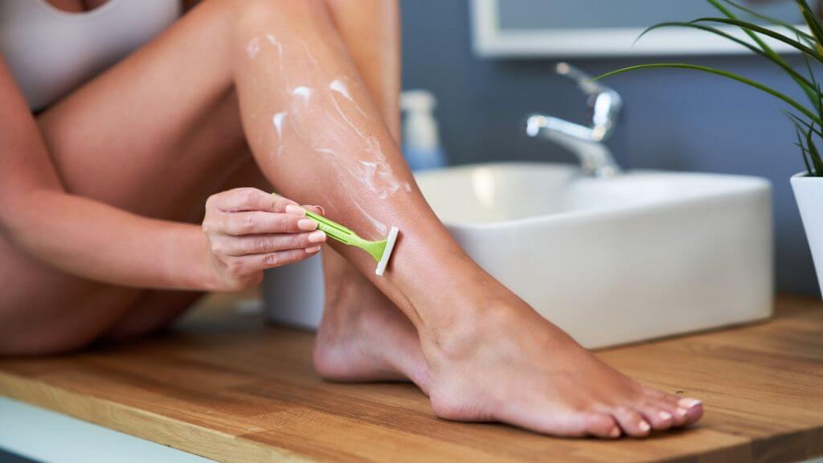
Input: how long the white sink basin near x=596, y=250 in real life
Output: It's about 0.47 metres long.
